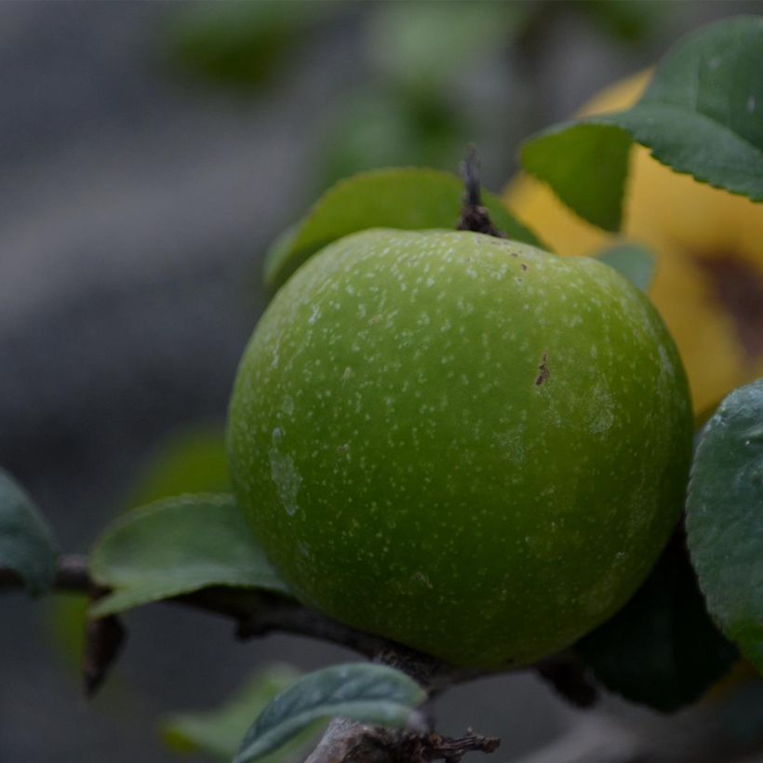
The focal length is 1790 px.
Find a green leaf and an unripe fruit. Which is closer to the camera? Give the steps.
Green leaf: pixel (381, 212), depth ≈ 21.6 cm
Unripe fruit: pixel (462, 442), depth ≈ 17.7 cm
Compare the depths: 17.7 < 21.6
Answer: unripe fruit
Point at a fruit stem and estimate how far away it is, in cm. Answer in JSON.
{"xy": [474, 199], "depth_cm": 19.9}
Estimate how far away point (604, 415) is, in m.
0.181
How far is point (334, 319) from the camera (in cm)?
18.5
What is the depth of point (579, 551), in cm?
18.3
